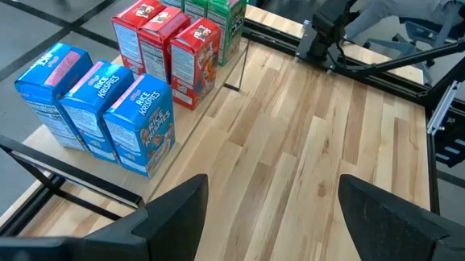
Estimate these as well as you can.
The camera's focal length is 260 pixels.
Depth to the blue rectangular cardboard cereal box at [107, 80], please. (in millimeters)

288 millimeters.

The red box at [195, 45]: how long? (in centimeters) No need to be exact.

13 centimeters.

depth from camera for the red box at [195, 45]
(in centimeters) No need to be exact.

35 centimeters.

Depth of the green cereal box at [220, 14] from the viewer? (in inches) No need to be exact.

17 inches.

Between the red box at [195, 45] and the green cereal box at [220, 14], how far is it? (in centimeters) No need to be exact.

11 centimeters.

